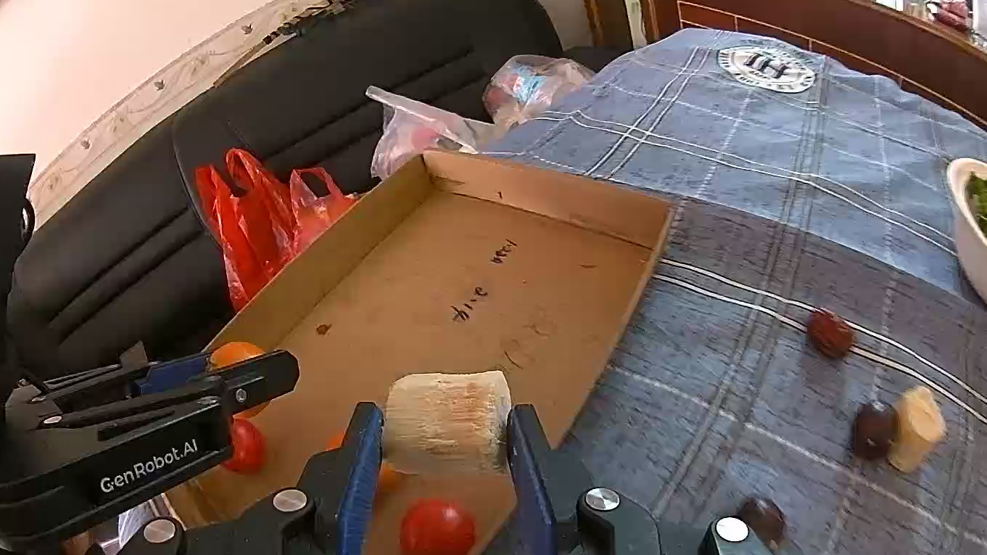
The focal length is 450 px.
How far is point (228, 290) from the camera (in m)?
1.01
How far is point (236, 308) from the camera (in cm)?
95.5
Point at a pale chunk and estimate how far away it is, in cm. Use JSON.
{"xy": [449, 421], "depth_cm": 11.7}
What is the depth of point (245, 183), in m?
0.90
